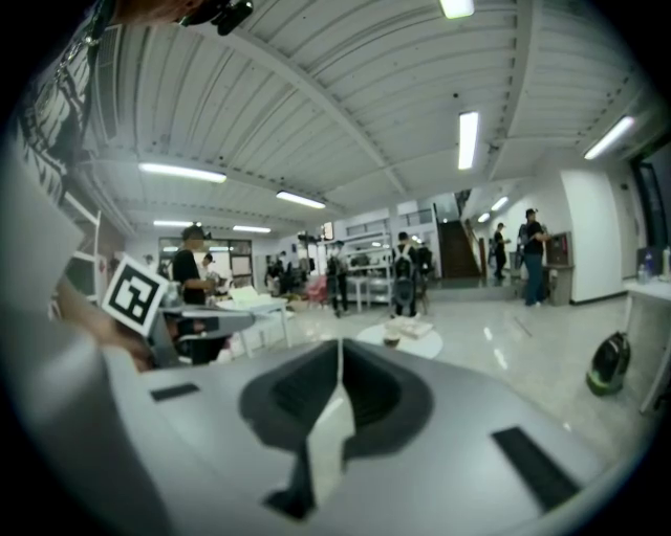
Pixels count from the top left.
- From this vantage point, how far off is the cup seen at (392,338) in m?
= 0.75
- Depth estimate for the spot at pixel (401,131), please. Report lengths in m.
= 1.75
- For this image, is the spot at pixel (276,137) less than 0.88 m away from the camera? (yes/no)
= No.
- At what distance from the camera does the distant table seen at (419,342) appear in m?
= 0.75
